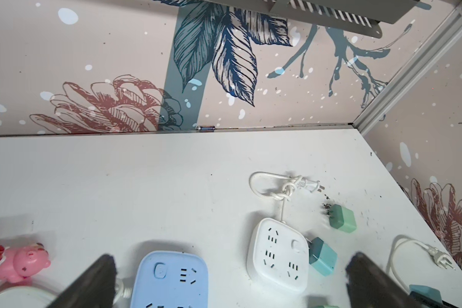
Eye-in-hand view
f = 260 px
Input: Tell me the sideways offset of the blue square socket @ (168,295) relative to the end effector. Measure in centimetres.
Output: For the blue square socket @ (168,295): 7.9 cm left.
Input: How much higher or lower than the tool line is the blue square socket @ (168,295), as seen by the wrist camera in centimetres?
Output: Shift 25.2 cm down to line up.
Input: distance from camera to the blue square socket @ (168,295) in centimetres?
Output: The depth is 33.2 cm.
